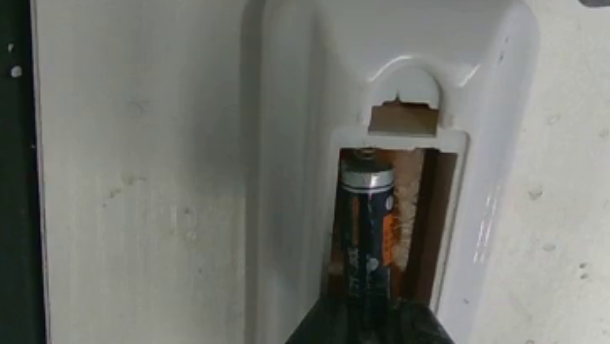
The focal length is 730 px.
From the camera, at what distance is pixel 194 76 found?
0.14 meters

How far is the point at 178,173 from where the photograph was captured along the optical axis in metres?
0.15

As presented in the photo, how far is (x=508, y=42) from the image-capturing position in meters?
0.12

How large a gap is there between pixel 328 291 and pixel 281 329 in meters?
0.01

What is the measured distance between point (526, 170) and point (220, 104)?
0.07m

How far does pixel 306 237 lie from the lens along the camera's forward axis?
0.463ft

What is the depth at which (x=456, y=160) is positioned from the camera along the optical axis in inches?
5.25

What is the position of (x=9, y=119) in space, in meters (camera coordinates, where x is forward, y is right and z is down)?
(0.143, -0.054, -0.009)

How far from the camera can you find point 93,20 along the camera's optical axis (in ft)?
0.44

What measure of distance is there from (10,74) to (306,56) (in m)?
0.05

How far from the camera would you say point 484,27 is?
12.2 cm

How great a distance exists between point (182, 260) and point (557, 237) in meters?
0.09

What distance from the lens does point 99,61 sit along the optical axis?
0.14 m

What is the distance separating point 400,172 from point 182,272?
5.7 centimetres

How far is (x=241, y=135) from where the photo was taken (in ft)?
0.49

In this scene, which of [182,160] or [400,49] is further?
[182,160]

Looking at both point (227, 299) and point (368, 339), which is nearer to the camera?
point (368, 339)

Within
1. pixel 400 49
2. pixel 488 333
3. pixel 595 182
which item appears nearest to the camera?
pixel 400 49

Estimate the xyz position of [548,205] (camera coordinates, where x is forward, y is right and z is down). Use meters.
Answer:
(0.169, 0.058, 0.008)

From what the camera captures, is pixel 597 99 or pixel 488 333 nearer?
pixel 597 99

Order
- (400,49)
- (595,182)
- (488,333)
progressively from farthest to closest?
1. (488,333)
2. (595,182)
3. (400,49)

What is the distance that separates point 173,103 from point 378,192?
0.04 metres

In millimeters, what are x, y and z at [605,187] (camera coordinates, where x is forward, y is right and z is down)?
(168, 72, 3)
